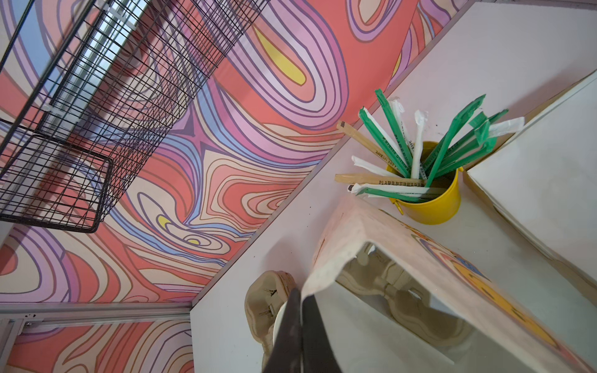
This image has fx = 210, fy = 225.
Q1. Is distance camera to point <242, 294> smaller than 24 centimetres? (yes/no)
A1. no

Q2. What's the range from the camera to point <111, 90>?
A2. 32.4 centimetres

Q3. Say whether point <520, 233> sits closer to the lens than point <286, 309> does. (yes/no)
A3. no

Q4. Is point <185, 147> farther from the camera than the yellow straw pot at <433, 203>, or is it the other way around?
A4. point <185, 147>

